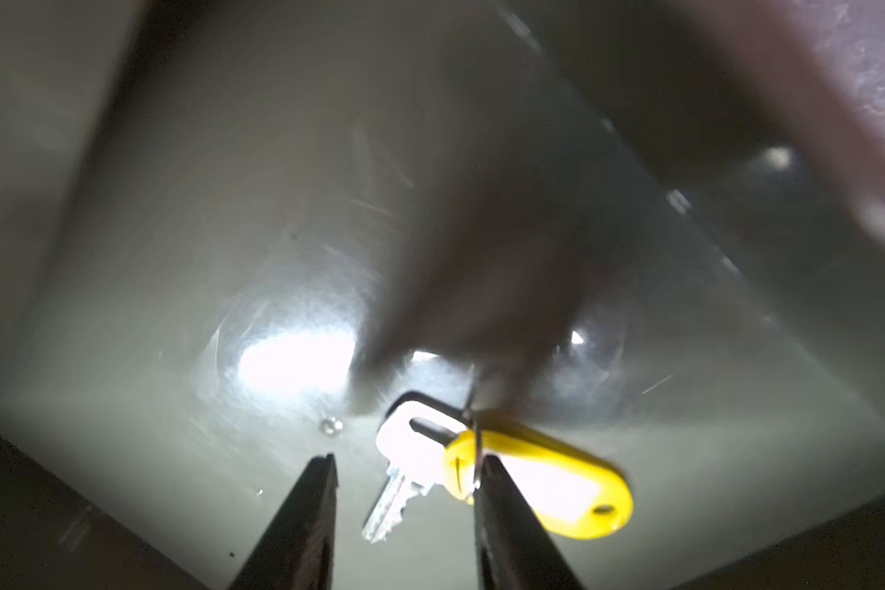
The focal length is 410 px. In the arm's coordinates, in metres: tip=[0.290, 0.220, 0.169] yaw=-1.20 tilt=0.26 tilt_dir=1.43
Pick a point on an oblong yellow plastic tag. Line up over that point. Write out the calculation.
Oblong yellow plastic tag: at (535, 479)
Spot straight below the gripper: (411, 445)
Offset right in the image ≈ 0.031 m
Offset up in the image ≈ -0.005 m
Image right, in the arm's axes = (cos(yaw), sin(yaw)) = (cos(-1.20), sin(-1.20)) = (0.362, -0.932)
Image up, in the arm's axes = (-sin(yaw), cos(yaw)) = (0.932, 0.362)
Move = offset right × image right + offset up × image up = 0.031 × (0.362, -0.932) + (-0.005) × (0.932, 0.362) = (0.007, -0.031) m
Goal = tip + move = (0.290, 0.220) + (0.007, -0.031) = (0.297, 0.189) m
Distance to move = √(0.007² + (-0.031)²) = 0.032 m
Lined up already (within 0.02 m)? 0.032 ≥ 0.02, so no
